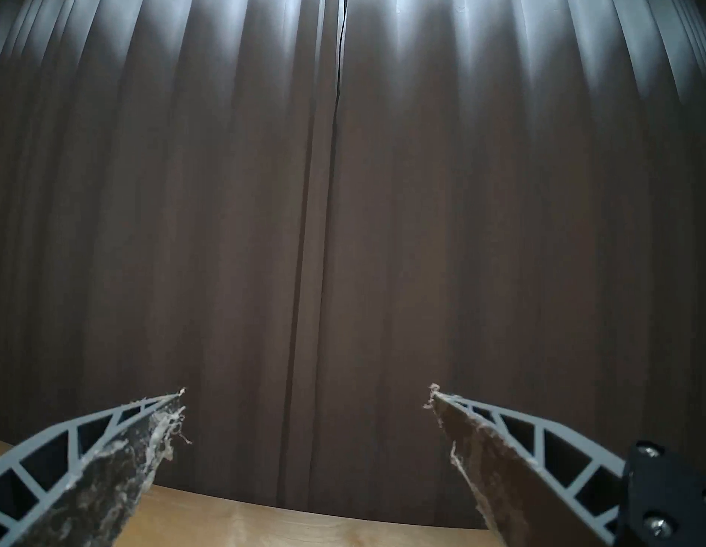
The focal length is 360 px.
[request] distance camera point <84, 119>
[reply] About 114.8cm.
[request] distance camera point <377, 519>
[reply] About 102.5cm.
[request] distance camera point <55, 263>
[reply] About 107.8cm.
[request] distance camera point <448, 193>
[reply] About 115.5cm.
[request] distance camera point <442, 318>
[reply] About 110.8cm.
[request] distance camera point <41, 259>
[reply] About 108.6cm.
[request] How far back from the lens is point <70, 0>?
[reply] About 122.0cm.
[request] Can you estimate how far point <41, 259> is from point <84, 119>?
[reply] About 53.2cm.
